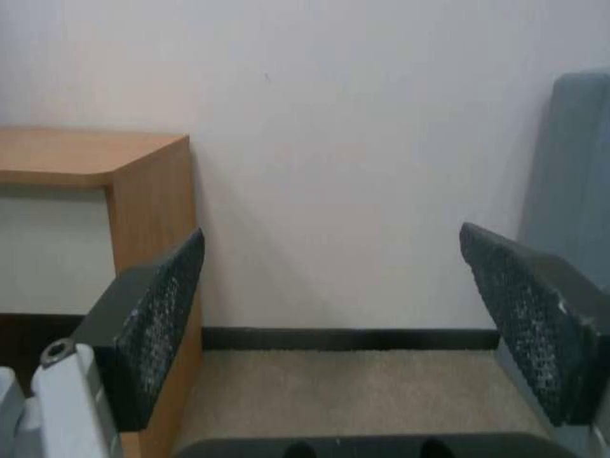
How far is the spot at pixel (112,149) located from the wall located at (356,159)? ~51.6 centimetres
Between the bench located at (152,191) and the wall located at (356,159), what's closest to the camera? The bench
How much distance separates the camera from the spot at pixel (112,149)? ~53.7 centimetres
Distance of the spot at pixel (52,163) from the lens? ~43.1 centimetres
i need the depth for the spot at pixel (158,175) ~55.5 centimetres
